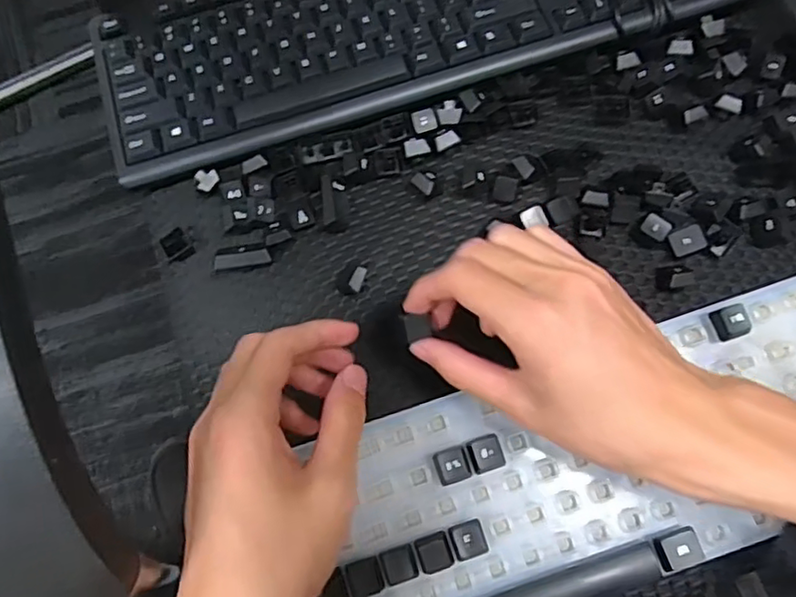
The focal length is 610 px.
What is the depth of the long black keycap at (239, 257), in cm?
37.3
